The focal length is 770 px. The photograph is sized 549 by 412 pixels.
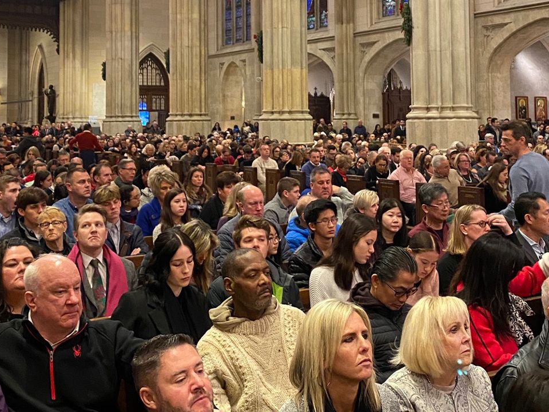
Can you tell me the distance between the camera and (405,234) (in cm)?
648

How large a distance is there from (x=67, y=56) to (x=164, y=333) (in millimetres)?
33552

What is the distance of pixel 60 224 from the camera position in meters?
5.71

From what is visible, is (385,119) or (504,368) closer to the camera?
(504,368)

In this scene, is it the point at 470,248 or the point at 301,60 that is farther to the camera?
the point at 301,60

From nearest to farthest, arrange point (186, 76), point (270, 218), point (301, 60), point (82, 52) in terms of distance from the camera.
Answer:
point (270, 218) < point (301, 60) < point (186, 76) < point (82, 52)

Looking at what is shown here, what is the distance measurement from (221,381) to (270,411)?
0.86 ft

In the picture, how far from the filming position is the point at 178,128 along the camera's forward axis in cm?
2622

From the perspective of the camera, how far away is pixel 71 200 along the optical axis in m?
7.80

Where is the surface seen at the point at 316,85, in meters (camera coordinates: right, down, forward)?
(1.89, -5.42, 35.03)

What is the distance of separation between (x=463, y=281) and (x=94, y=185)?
266 inches

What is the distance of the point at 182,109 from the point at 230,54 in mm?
8829

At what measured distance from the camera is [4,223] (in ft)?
23.6

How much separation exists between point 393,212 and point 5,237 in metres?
2.97

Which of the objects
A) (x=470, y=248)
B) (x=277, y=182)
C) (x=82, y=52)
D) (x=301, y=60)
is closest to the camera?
(x=470, y=248)

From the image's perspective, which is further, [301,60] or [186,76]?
[186,76]

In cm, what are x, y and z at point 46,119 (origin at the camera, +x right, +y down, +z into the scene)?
(-1133, -430, 3795)

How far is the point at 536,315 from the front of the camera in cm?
472

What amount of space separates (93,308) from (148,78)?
1330 inches

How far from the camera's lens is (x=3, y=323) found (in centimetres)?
365

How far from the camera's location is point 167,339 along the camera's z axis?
3.00 m

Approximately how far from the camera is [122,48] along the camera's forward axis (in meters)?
28.8

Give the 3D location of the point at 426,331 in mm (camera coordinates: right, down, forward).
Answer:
(637, 526, 3277)
